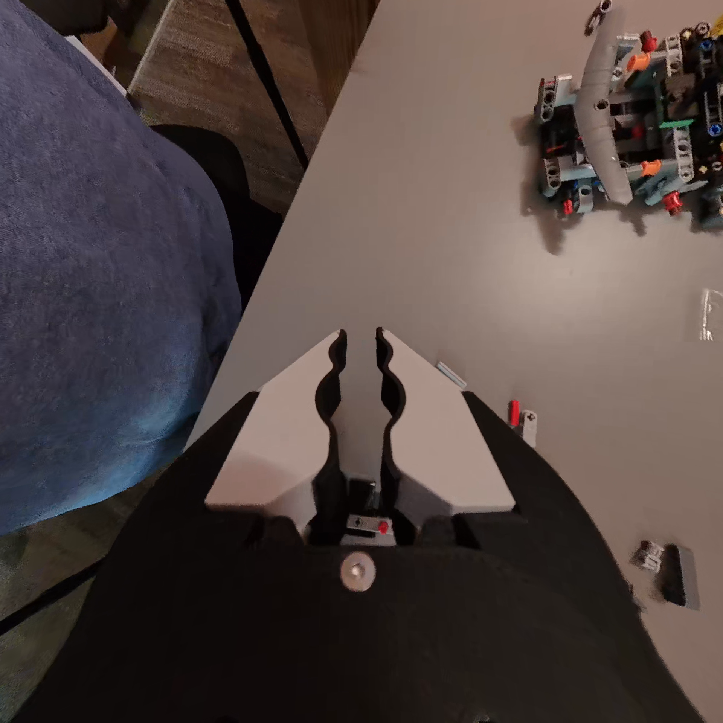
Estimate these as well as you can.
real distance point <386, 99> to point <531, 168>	11.5 centimetres
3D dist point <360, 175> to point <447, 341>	13.6 centimetres
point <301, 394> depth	9.2 centimetres
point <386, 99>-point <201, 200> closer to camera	point <386, 99>
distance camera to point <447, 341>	20.8 centimetres
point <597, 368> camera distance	19.6 centimetres
